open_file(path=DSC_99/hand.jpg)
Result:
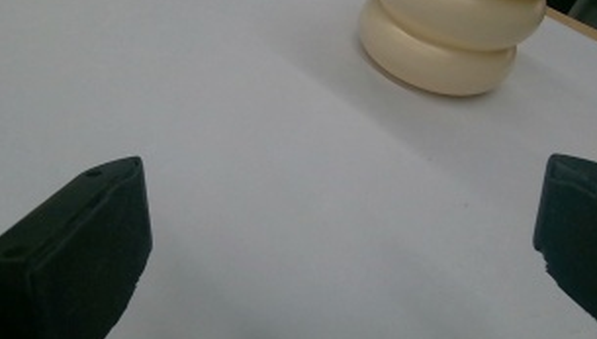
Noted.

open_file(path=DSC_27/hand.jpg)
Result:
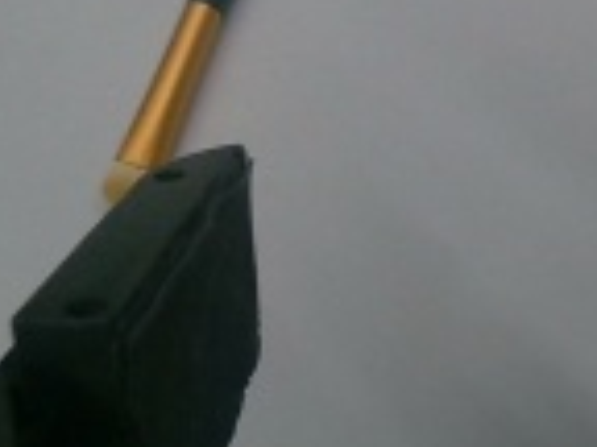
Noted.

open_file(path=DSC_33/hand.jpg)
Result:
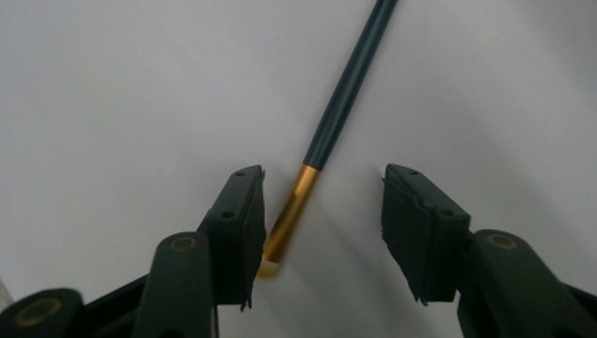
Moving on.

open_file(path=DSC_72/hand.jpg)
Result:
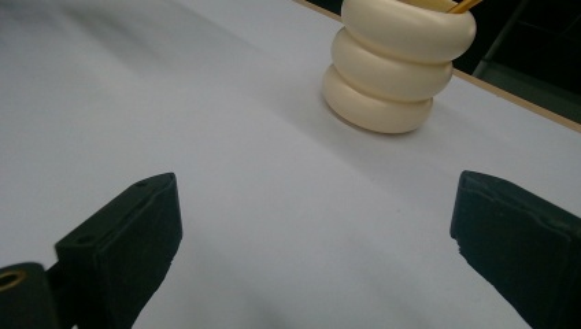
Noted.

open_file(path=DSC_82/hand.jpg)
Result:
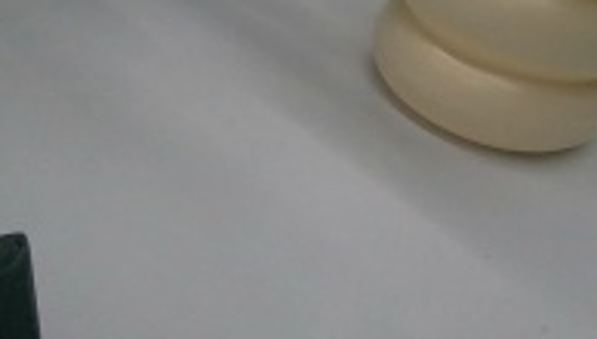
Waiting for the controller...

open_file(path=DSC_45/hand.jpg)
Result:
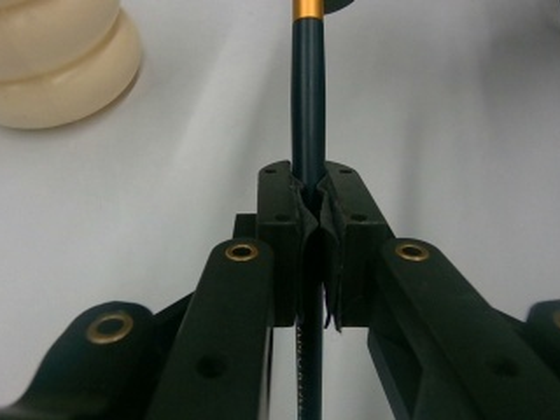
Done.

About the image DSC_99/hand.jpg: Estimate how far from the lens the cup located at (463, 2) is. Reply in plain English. Seen from the camera, the cup located at (463, 2) lies at a depth of 8.2 inches.
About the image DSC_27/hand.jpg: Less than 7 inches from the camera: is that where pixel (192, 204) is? Yes.
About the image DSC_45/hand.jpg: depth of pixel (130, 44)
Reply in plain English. The estimated depth of pixel (130, 44) from the camera is 8.3 inches.
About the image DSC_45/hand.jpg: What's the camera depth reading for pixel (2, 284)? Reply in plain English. Pixel (2, 284) is at a depth of 6.4 inches.
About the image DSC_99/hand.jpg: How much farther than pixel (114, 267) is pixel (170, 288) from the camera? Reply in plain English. The distance from the camera to pixel (170, 288) exceeds that to pixel (114, 267) by 2.6 inches.
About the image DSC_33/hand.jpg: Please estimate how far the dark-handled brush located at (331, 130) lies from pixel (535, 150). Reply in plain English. Pixel (535, 150) lies at a distance from the dark-handled brush located at (331, 130) of about 2.8 inches.
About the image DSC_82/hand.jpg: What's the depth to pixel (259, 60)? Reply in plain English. Pixel (259, 60) has a depth from the camera of 10.7 inches.
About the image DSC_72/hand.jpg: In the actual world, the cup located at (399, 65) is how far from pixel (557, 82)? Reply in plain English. Pixel (557, 82) lies at a distance from the cup located at (399, 65) of about 66.6 inches.
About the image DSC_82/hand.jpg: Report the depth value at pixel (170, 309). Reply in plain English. Pixel (170, 309) is at a depth of 6.6 inches.
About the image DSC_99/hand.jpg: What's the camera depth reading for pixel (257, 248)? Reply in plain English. From where the picture was taken, pixel (257, 248) is about 6.2 inches away.
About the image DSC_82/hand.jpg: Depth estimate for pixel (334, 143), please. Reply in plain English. The distance from the camera to pixel (334, 143) is 9.4 inches.
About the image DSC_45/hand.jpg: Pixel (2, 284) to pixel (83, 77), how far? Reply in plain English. The vector from pixel (2, 284) to pixel (83, 77) has a length of 4.1 inches.
